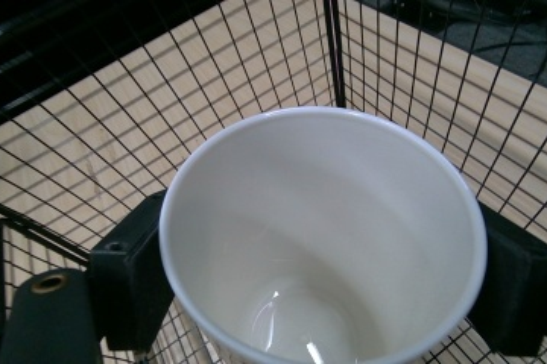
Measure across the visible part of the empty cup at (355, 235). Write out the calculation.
Actual size ≈ 6.2 cm
Endpoints: (160, 235), (485, 235)
Size in the image = 485 − 160 = 325 px
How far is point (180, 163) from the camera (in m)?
0.30
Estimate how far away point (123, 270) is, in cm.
6.4
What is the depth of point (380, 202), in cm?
9.0
